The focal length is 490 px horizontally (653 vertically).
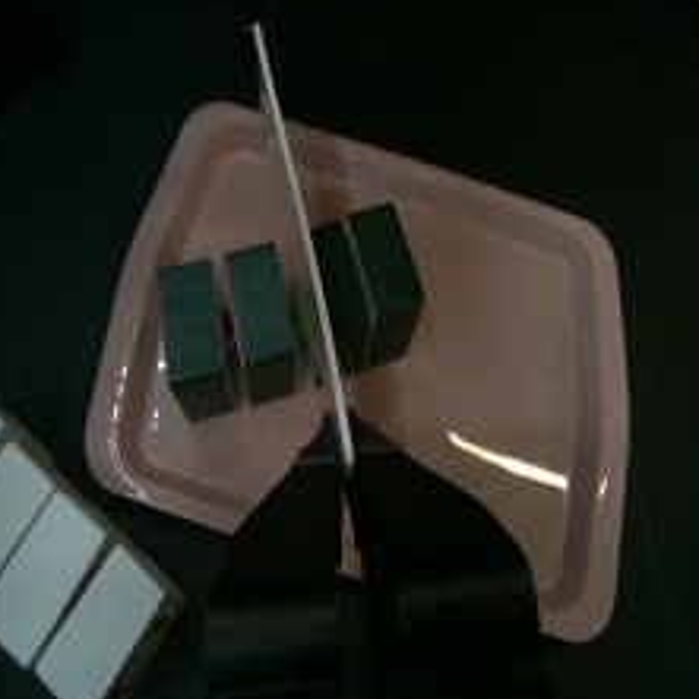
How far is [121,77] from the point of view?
272mm

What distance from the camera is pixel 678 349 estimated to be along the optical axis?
255 mm

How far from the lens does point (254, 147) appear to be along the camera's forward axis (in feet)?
0.866

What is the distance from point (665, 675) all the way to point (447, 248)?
0.560ft

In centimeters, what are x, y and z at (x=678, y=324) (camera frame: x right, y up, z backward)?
(16.9, 1.0, -25.9)

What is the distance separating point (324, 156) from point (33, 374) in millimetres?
162

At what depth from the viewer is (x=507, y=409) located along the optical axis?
0.769ft

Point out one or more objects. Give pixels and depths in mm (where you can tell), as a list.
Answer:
- pink tray (532,311): 251 mm
- knife (305,248)

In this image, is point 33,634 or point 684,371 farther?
point 684,371

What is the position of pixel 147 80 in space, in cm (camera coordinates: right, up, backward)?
(-11.4, 11.3, -27.3)

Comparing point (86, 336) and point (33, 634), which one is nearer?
point (33, 634)

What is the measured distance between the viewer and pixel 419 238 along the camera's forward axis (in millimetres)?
256

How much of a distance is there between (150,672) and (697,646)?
22.9cm

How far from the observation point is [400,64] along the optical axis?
0.291 m

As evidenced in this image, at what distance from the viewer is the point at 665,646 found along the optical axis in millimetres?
211

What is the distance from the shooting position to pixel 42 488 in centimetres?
16.9

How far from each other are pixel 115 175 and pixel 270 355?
13.3cm

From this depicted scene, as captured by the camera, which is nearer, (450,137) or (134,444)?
(134,444)
